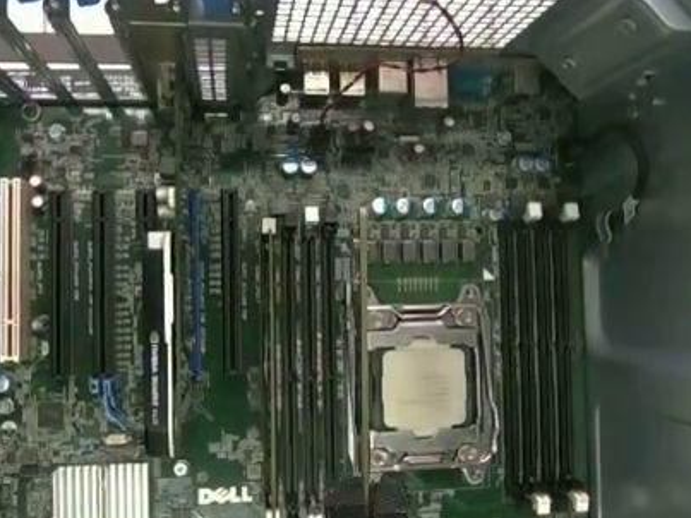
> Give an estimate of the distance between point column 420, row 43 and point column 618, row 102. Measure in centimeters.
About 10 cm.
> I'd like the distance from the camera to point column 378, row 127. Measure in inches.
About 14 in.
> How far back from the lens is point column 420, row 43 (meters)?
About 0.32 m.
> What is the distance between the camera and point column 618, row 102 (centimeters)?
About 32 cm.
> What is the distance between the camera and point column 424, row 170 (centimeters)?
About 36 cm.
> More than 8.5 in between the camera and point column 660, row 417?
Yes.
